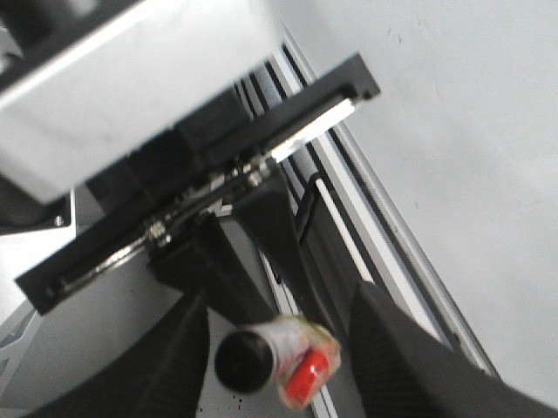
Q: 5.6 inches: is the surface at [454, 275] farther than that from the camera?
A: yes
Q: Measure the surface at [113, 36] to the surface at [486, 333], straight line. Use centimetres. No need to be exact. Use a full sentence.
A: The surface at [113, 36] and the surface at [486, 333] sit about 33 centimetres from each other.
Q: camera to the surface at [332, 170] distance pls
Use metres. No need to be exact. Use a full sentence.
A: The range from the camera to the surface at [332, 170] is 0.51 metres.
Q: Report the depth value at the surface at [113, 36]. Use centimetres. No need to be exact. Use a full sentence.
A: Seen from the camera, the surface at [113, 36] lies at a depth of 8 centimetres.
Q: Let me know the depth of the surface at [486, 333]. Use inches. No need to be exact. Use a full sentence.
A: The surface at [486, 333] is at a depth of 13 inches.
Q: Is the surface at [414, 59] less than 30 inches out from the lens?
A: yes
